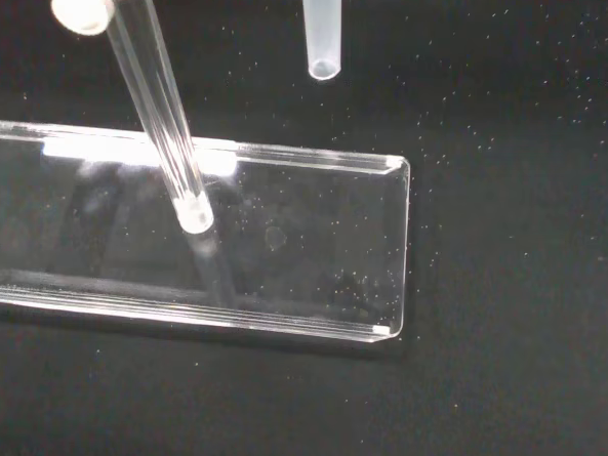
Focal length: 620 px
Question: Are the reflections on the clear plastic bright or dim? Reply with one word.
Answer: Bright

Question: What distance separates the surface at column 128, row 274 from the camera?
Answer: 11.4 inches

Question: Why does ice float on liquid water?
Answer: Ice floats because it is less dense than liquid water.

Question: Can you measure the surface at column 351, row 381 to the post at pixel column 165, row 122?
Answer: 5.1 inches

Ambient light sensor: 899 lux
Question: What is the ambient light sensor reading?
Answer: 899 lux

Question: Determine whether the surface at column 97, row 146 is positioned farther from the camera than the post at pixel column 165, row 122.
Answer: yep

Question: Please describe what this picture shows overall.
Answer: A clear, shallow rectangular tray or lid lies on a dark surface. A transparent rod-like piece reaches down over it, and a whitish, translucent tube-like piece comes in from the top edge. Small pale specks are scattered around.

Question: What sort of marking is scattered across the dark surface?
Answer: It is dotted with many tiny pale specks.

